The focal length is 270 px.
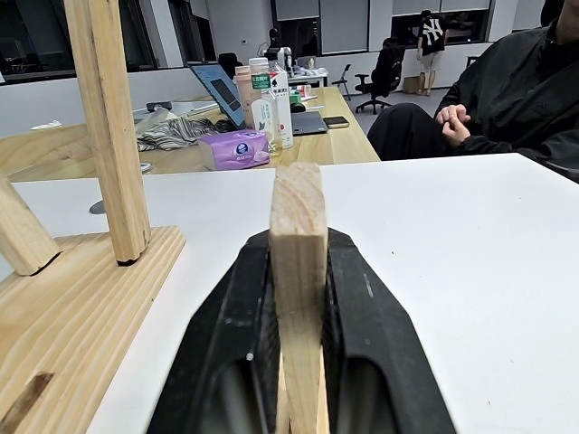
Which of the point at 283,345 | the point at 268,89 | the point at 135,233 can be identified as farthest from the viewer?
the point at 268,89

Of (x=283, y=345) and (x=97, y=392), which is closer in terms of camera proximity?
(x=283, y=345)

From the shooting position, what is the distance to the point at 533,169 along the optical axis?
415 mm

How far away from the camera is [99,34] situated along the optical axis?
7.09 inches

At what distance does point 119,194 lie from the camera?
0.227 m

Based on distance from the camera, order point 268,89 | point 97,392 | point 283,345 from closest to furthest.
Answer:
point 283,345
point 97,392
point 268,89

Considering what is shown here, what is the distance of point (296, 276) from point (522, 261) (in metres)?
0.267

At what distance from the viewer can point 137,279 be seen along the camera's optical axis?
0.753ft

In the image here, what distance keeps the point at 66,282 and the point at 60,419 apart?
0.399 ft

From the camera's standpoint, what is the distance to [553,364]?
0.162 meters

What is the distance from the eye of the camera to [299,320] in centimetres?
7.6

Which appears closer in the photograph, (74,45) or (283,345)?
(283,345)

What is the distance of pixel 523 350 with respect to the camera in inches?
6.78

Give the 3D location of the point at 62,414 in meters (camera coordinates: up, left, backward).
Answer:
(-0.100, 0.122, -0.142)

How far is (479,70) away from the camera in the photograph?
2.793ft

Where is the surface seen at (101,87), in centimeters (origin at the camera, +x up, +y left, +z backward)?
(9.6, 13.6, -19.2)

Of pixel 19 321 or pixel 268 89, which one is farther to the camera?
pixel 268 89

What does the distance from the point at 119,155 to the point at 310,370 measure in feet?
0.712

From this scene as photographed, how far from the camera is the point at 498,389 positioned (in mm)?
152

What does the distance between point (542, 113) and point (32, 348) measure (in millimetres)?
1017

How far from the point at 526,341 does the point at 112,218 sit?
0.319m

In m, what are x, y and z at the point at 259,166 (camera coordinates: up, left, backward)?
(0.124, 0.078, -0.590)

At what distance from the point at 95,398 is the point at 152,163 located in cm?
59.5
